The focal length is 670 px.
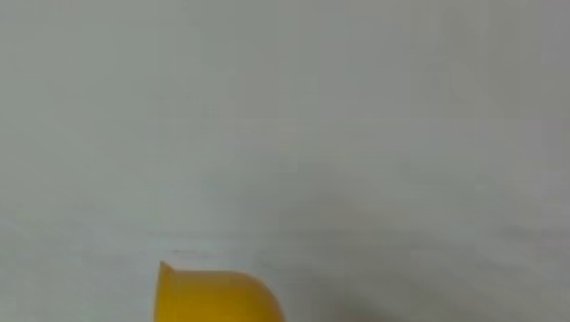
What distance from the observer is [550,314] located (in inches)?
18.69

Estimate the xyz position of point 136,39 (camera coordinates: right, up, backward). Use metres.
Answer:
(-0.075, 0.061, -0.333)

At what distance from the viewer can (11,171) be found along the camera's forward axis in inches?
14.51

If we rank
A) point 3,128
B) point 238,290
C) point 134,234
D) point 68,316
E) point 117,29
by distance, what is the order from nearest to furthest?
point 238,290 → point 117,29 → point 3,128 → point 134,234 → point 68,316

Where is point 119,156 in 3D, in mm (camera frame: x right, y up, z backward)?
(-94, 3, -370)

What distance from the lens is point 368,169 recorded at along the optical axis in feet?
1.29

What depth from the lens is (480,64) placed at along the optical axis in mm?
363

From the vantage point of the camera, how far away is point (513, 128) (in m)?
0.39

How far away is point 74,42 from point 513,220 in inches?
10.70

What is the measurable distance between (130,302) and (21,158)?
132 millimetres

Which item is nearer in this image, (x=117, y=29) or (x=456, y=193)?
(x=117, y=29)

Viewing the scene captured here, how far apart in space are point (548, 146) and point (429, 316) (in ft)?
0.46

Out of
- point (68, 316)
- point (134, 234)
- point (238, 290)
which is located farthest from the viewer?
point (68, 316)

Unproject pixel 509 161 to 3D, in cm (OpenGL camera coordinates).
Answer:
(11.9, -0.1, -39.9)

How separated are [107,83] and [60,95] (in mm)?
27

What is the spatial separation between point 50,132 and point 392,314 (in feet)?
0.84

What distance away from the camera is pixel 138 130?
0.36 meters

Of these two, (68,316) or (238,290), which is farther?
(68,316)

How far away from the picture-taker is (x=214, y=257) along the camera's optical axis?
42.0 centimetres

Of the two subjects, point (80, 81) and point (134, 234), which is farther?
point (134, 234)

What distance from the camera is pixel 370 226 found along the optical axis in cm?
41.6

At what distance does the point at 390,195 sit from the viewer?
40.5 cm
